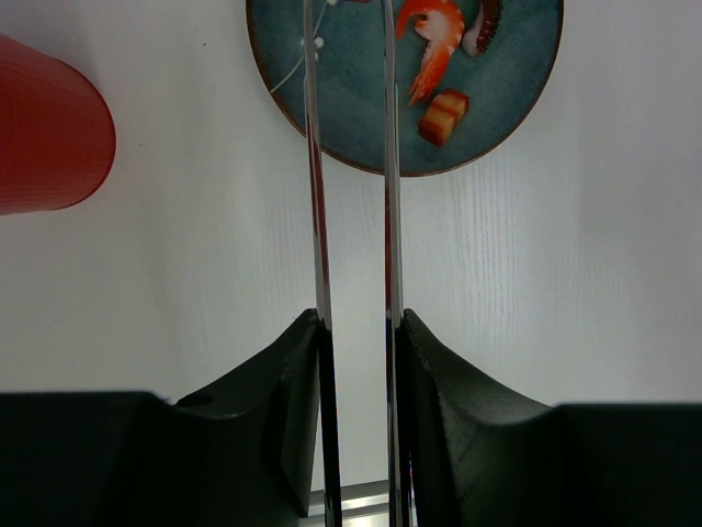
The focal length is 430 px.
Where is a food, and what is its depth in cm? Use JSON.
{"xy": [450, 104], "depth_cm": 28.9}
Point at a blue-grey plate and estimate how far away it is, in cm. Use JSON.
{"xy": [502, 81], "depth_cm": 30.2}
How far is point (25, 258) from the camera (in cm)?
31.1
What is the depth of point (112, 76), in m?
0.293
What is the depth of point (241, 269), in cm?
32.8
